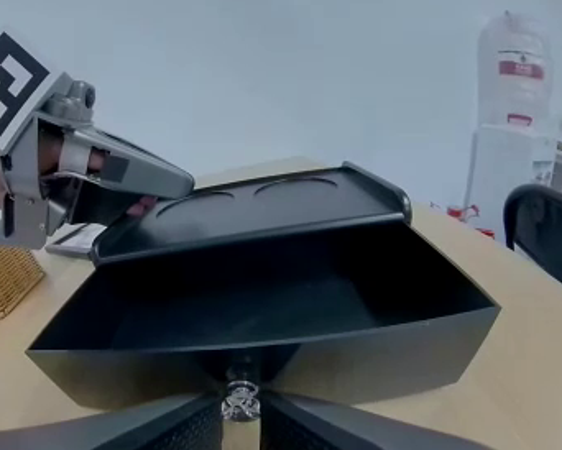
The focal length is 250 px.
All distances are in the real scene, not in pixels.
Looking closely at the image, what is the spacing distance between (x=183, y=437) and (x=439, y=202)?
4.234 ft

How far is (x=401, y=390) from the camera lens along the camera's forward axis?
4.58 inches

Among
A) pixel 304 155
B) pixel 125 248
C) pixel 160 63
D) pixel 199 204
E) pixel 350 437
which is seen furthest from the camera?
pixel 304 155

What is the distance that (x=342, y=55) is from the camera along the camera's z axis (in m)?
0.775

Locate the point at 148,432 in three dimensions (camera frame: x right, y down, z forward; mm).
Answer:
(-39, 61, 51)

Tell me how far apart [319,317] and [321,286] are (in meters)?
0.035

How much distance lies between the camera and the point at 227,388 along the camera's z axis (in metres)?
0.092

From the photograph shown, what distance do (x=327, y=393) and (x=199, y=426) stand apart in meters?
0.069

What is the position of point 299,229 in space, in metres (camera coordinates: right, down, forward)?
(0.013, 0.003, 0.172)

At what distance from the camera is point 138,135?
691mm

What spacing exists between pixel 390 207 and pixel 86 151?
222 mm

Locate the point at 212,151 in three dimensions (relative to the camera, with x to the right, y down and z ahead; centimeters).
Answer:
(-21.2, -23.9, 77.6)

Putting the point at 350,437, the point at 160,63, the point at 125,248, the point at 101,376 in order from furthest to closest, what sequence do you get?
the point at 160,63 → the point at 125,248 → the point at 101,376 → the point at 350,437

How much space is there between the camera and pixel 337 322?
153 millimetres

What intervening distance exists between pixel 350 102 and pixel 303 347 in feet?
2.980

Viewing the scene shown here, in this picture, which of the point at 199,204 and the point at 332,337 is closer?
the point at 332,337

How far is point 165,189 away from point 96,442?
0.178 m

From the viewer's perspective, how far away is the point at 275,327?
0.154 m

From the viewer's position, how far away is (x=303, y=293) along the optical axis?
0.608 ft

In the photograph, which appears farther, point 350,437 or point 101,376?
point 101,376

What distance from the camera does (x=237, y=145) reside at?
0.790 meters

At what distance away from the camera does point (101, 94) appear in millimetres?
614

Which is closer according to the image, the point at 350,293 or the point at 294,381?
the point at 294,381
